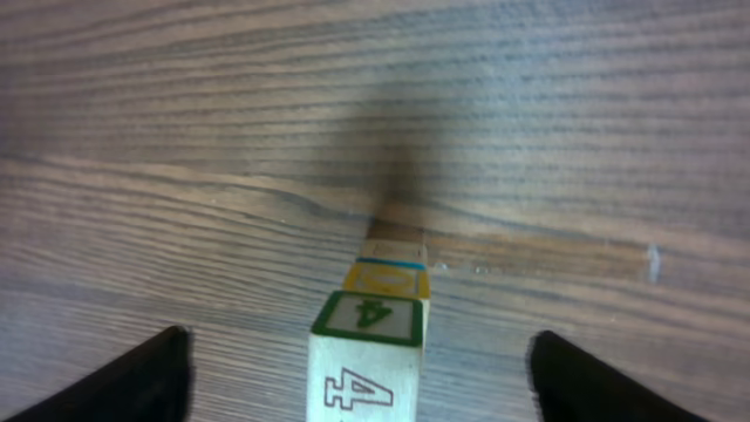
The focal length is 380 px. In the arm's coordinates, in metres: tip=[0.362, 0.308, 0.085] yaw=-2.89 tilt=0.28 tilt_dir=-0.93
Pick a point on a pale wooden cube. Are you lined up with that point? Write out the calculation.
Pale wooden cube: pixel (366, 355)
Where the gripper would land: (371, 349)
Gap right in the image ≈ -0.001 m
Gap up in the image ≈ -0.001 m
Image right, in the arm's axes = (cos(yaw), sin(yaw)) = (cos(-2.89), sin(-2.89)) = (-0.969, -0.249)
Image up, in the arm's axes = (-sin(yaw), cos(yaw)) = (0.249, -0.969)
Move = gap right · image right + gap up · image up = -0.001 · (-0.969, -0.249) + (-0.001) · (0.249, -0.969) = (0.001, 0.001) m
Goal = tip + move = (0.362, 0.308) + (0.001, 0.001) = (0.363, 0.309) m
Length of the move = √(0.001² + 0.001²) = 0.001 m
Lined up (within 0.02 m)? 0.001 < 0.02, so yes
